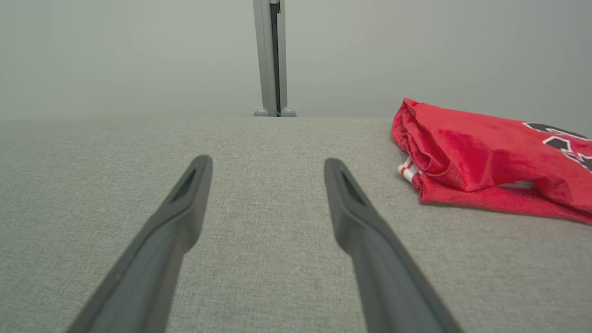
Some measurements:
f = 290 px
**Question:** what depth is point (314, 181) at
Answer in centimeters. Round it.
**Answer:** Around 29 centimeters.

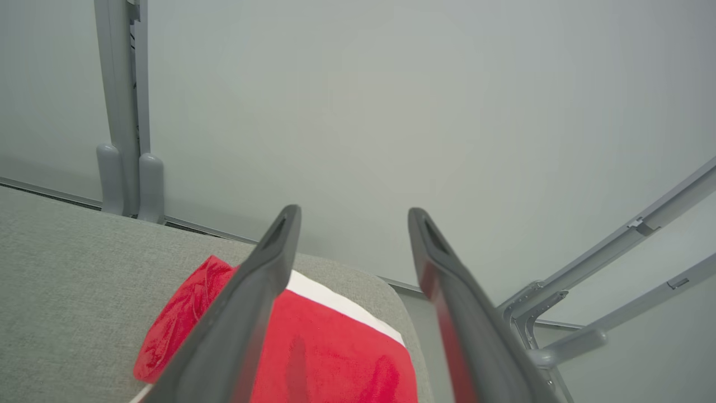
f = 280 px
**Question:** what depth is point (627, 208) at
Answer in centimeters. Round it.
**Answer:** Around 62 centimeters.

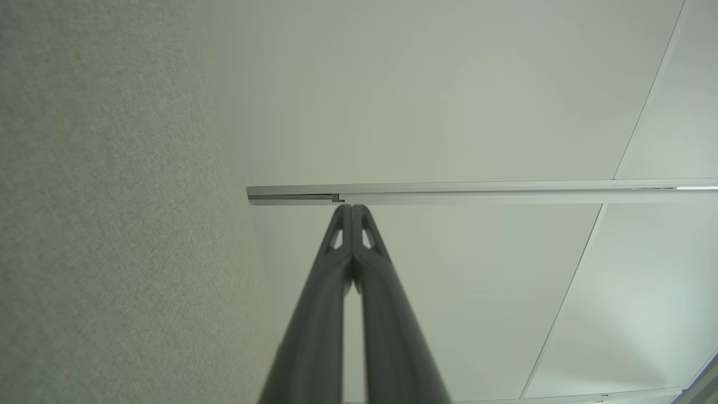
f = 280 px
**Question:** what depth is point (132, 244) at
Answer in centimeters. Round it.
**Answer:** Around 19 centimeters.

